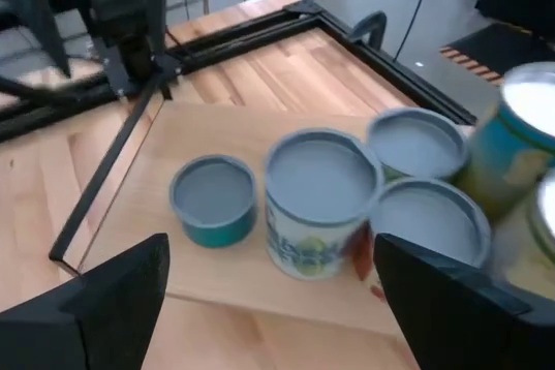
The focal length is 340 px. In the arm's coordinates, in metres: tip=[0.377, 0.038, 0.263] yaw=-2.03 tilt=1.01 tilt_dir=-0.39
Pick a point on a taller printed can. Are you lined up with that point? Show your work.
Taller printed can: at (524, 140)
Going straight down, the gripper lands: below the image
Error right in the image ≈ 0.135 m
Error up in the image ≈ 0.077 m
Image right, in the arm's axes = (cos(yaw), sin(yaw)) = (cos(-2.03), sin(-2.03)) = (-0.443, -0.896)
Image up, in the arm's axes = (-sin(yaw), cos(yaw)) = (0.896, -0.443)
Move = error right × image right + error up × image up = 0.135 × (-0.443, -0.896) + 0.077 × (0.896, -0.443) = (0.009, -0.155) m
Goal = tip + move = (0.377, 0.038) + (0.009, -0.155) = (0.386, -0.117) m
Distance to move = √(0.009² + (-0.155)²) = 0.155 m
Lined up (within 0.02 m)? 0.155 ≥ 0.02, so no
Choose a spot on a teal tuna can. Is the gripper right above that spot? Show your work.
Teal tuna can: at (212, 186)
Going straight down, the gripper lands: below the image
Error right in the image ≈ -0.046 m
Error up in the image ≈ 0.104 m
Image right, in the arm's axes = (cos(yaw), sin(yaw)) = (cos(-2.03), sin(-2.03)) = (-0.443, -0.896)
Image up, in the arm's axes = (-sin(yaw), cos(yaw)) = (0.896, -0.443)
Move = error right × image right + error up × image up = -0.046 × (-0.443, -0.896) + 0.104 × (0.896, -0.443) = (0.114, -0.005) m
Goal = tip + move = (0.377, 0.038) + (0.114, -0.005) = (0.491, 0.033) m
Distance to move = √(0.114² + (-0.005)²) = 0.114 m
Lined up (within 0.02 m)? 0.114 ≥ 0.02, so no
